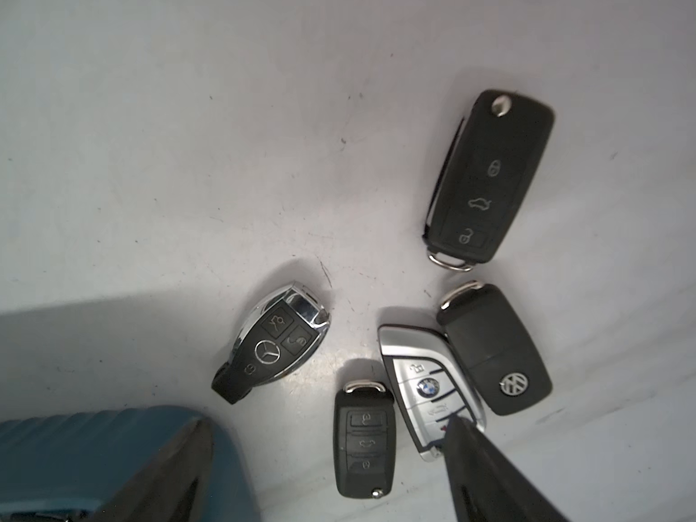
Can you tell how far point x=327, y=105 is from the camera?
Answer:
133 mm
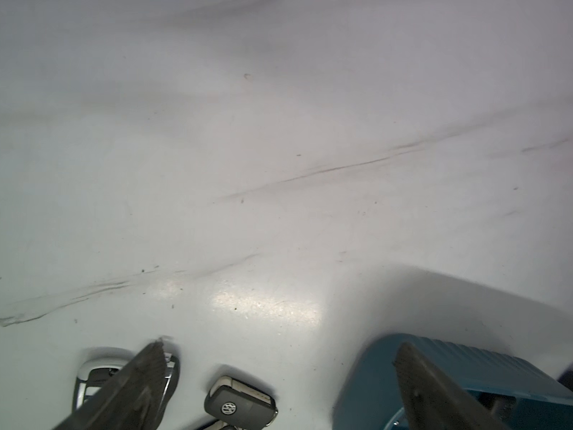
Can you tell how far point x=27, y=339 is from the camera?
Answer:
173 mm
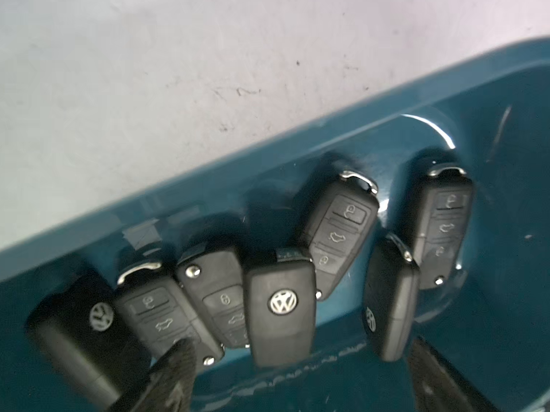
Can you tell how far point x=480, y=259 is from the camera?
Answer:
130 mm
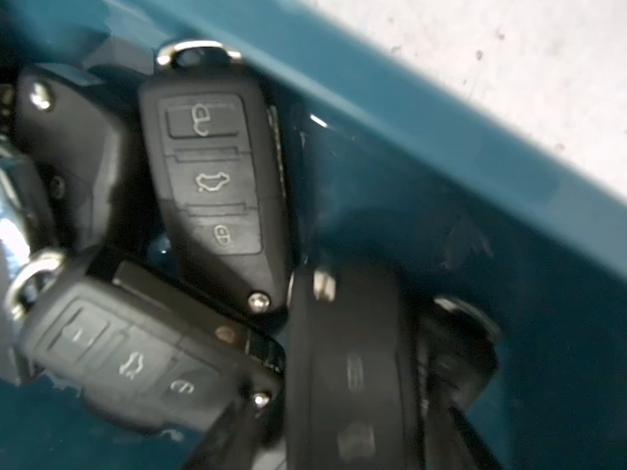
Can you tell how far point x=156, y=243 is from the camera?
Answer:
109 mm
